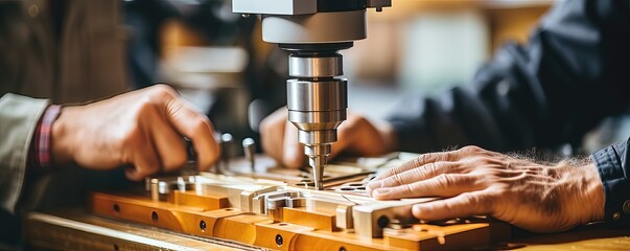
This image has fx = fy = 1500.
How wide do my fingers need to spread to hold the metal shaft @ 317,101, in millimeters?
47 mm wide.
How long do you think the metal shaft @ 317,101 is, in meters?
0.115 m or so.
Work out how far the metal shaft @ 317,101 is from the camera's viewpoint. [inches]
Looks like 47.2 in.
